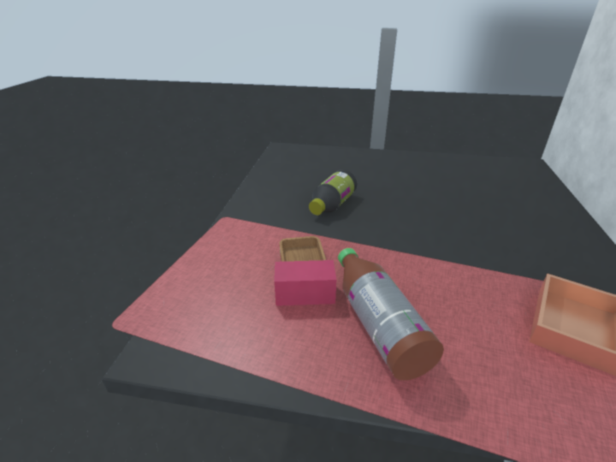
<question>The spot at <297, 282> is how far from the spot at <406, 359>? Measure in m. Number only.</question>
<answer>0.18</answer>
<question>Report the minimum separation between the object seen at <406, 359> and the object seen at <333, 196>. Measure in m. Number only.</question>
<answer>0.15</answer>
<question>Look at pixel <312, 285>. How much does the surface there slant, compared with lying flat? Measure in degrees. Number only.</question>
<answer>89</answer>
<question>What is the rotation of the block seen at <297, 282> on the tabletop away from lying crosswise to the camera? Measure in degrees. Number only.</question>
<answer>3</answer>
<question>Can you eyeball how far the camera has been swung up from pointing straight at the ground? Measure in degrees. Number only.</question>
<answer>56</answer>
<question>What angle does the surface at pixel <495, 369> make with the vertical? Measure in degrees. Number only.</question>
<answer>90</answer>
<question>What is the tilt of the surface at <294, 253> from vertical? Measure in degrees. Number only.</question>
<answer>90</answer>
